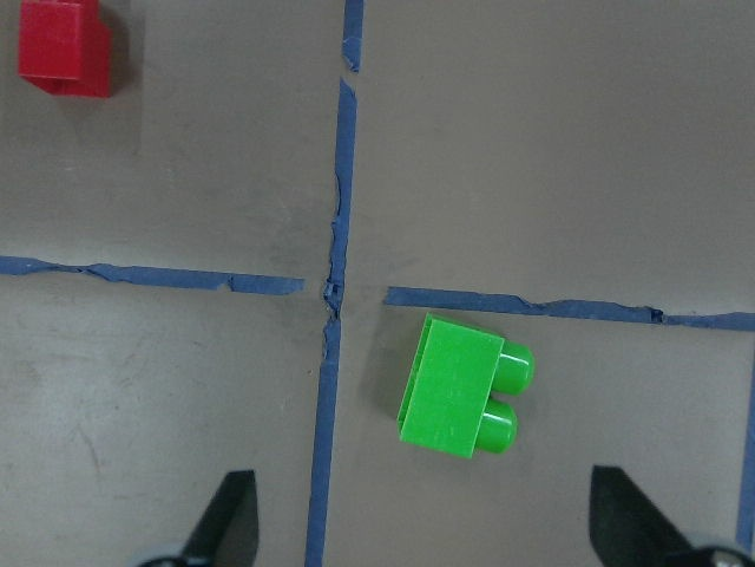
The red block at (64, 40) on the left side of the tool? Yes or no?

yes

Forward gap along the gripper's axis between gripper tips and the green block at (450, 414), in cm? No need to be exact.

11

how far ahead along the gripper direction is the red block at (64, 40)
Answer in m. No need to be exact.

0.12

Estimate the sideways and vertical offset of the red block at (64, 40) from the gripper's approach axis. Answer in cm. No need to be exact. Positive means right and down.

(-17, -17)

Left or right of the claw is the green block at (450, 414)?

right

